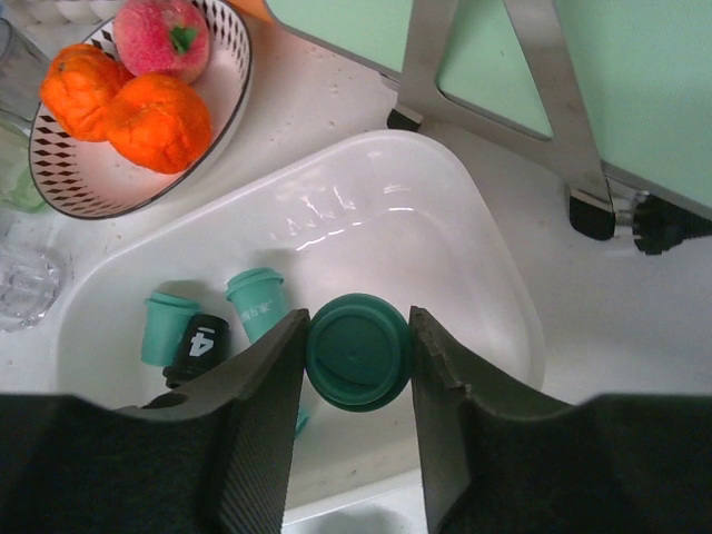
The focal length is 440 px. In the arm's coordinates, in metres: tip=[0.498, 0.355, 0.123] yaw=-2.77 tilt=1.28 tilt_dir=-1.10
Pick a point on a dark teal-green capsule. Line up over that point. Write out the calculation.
Dark teal-green capsule: pixel (358, 354)
Where the gripper would land: (342, 322)
Gap right in the picture ~ 0.009 m
Gap up in the picture ~ -0.013 m
Picture right, in the arm's axes = (cos(yaw), sin(yaw)) = (cos(-2.77), sin(-2.77)) = (-0.932, -0.363)
Picture up, in the arm's axes = (-sin(yaw), cos(yaw)) = (0.363, -0.932)
Move = gap right * picture right + gap up * picture up = 0.009 * (-0.932, -0.363) + (-0.013) * (0.363, -0.932) = (-0.013, 0.009) m
Goal = tip + move = (0.498, 0.355) + (-0.013, 0.009) = (0.485, 0.364) m
Length of the move = sqrt((-0.013)**2 + 0.009**2) = 0.016 m
Lined up to begin with (within 0.02 m)? 0.016 < 0.02, so yes
